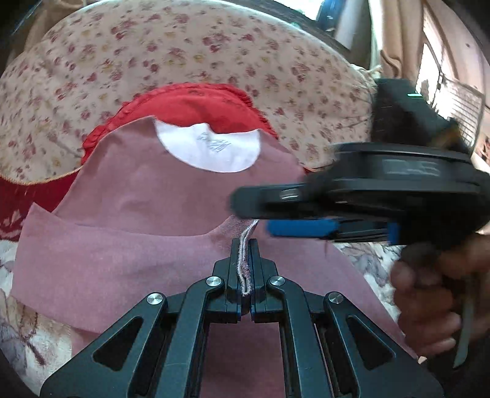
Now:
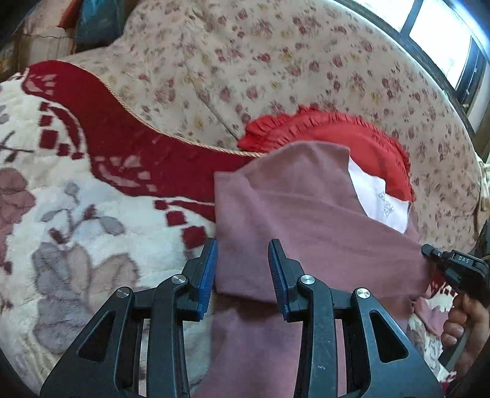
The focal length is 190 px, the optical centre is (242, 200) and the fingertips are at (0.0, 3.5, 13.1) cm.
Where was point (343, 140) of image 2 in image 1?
[155, 111]
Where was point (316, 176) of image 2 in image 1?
[123, 155]
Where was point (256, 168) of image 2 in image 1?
[80, 177]
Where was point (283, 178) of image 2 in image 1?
[100, 172]
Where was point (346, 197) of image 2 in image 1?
[157, 157]
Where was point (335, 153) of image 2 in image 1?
[138, 126]
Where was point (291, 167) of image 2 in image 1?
[104, 160]
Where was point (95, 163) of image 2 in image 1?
out of view
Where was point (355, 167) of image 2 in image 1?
[168, 127]
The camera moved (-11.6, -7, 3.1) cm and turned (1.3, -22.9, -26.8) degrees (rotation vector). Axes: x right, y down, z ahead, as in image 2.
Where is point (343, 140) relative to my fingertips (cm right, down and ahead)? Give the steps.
Same point in image 1: (155, 111)
Lens distortion: too large to triangulate
Estimated depth ≈ 25.3 cm
Right of the camera ≈ 15.6 cm
Down from the camera ≈ -9.4 cm
Offset = (right, down, depth) − fingertips = (15.6, -9.4, 25.3) − (0.0, 3.5, 13.1) = (15.6, -12.9, 12.2) cm
Between the fingers? no
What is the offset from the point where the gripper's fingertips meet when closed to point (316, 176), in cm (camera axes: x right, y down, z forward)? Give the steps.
Same point in image 1: (123, 155)
Lens distortion: too large to triangulate
Estimated depth ≈ 21.7 cm
Right of the camera ≈ 9.0 cm
Down from the camera ≈ -2.9 cm
Offset = (right, down, depth) − fingertips = (9.0, -2.9, 21.7) − (0.0, 3.5, 13.1) = (9.0, -6.4, 8.6) cm
Between the fingers? no
